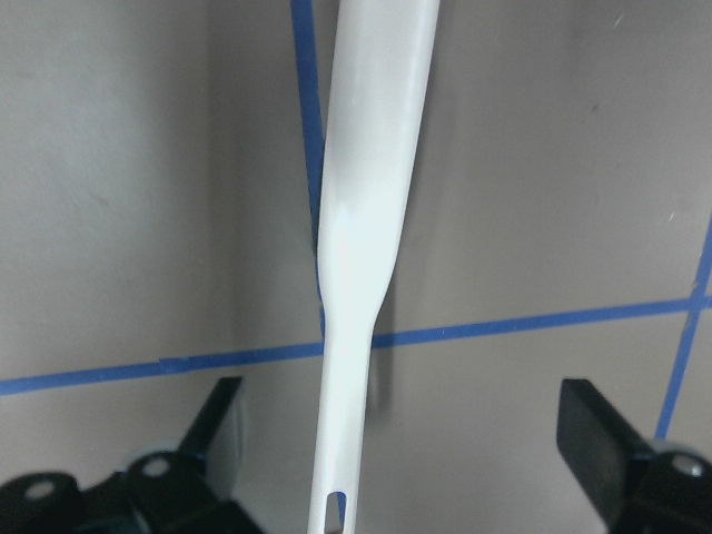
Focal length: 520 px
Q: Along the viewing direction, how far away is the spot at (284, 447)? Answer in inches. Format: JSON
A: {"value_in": 13.8}
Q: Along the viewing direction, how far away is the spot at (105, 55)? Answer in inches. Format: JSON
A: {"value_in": 9.4}
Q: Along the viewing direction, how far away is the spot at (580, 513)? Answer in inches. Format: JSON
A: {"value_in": 16.4}
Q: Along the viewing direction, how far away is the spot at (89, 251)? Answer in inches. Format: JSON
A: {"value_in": 10.9}
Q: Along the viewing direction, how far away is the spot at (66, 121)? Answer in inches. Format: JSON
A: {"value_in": 9.8}
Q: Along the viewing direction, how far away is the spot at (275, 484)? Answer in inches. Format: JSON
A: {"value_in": 14.3}
